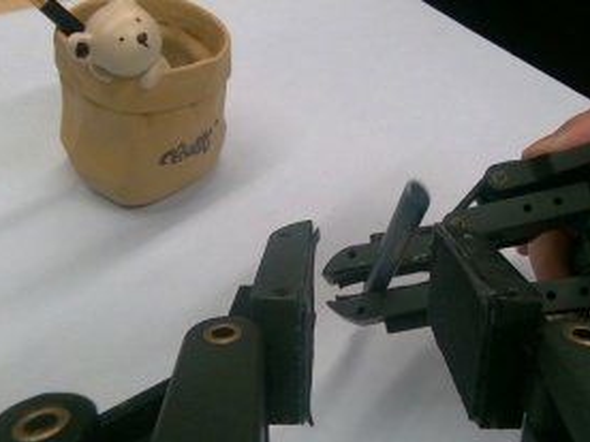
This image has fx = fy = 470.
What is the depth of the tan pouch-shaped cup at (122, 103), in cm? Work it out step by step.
Physical size ~ 7.4 cm
Opposite edges: (63, 108), (223, 97)
Size in pixels = sqrt((223 - 63)**2 + (108 - 97)**2) = 160 px
Distance from the camera = focal length * physical size / size in pixels = 470 * 7.4 / 160 = 21.7 cm
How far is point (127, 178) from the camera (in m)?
0.226
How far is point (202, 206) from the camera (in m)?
0.259
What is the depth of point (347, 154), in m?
0.314
